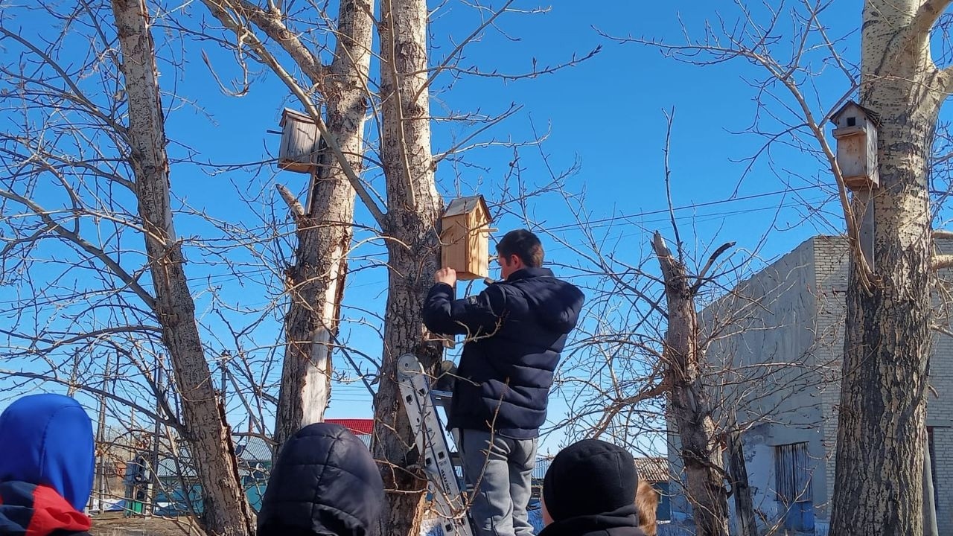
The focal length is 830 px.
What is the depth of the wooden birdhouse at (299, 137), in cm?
500.0
